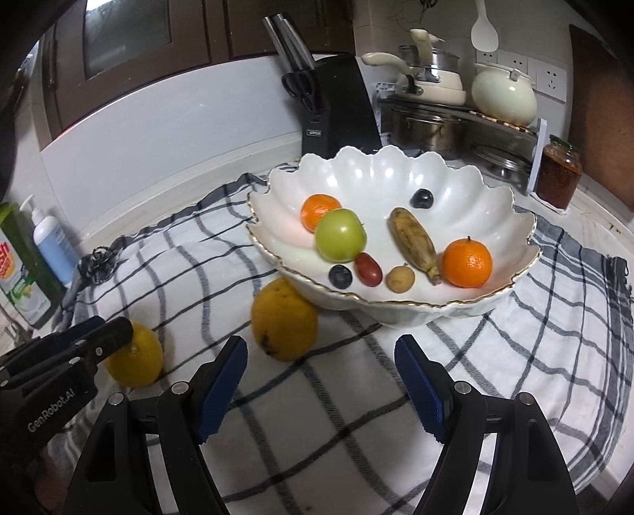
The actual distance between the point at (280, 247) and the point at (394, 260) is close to 10.9 cm.
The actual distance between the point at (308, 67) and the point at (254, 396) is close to 45.7 cm.
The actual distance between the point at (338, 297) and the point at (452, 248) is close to 11.8 cm.
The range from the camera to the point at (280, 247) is 21.6 cm.
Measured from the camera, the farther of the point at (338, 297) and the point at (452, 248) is the point at (452, 248).
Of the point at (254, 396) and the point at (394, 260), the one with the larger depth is the point at (394, 260).
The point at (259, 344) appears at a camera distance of 15.4 cm.
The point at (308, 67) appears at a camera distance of 30.3 cm.
